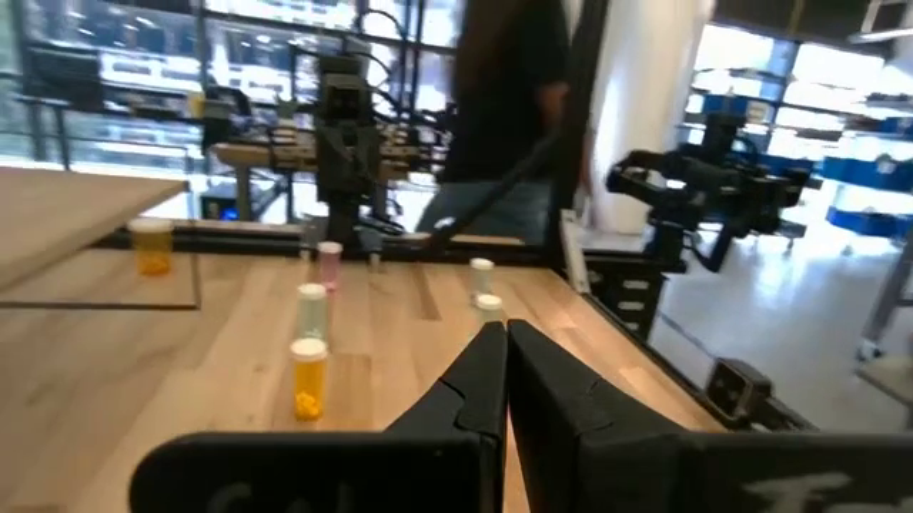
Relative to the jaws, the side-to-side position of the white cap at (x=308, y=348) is 12.9 cm to the left.
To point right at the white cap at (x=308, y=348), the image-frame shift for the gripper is down.
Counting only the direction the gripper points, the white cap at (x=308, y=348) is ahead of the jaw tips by 21.5 cm.
